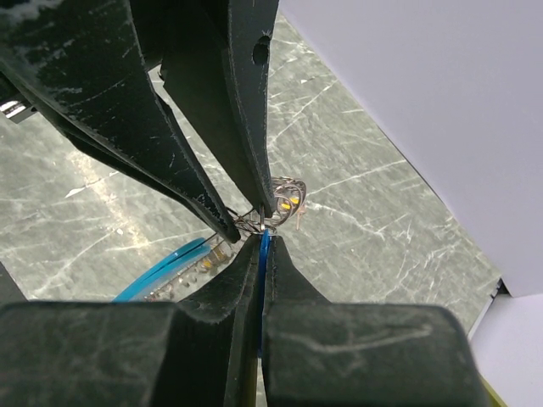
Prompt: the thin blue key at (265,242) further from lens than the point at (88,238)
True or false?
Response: false

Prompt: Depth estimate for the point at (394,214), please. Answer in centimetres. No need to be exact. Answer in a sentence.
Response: The camera is separated from the point at (394,214) by 68 cm.

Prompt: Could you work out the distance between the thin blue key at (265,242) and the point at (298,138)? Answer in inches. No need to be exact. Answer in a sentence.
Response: The 3D distance between the thin blue key at (265,242) and the point at (298,138) comes to 22 in.

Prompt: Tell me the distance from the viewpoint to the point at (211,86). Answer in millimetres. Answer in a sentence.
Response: Looking through the camera, the point at (211,86) is about 115 mm away.

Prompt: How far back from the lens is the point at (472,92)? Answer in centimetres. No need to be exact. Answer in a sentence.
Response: From the lens, the point at (472,92) is about 59 cm away.

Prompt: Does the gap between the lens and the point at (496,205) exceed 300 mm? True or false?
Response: true

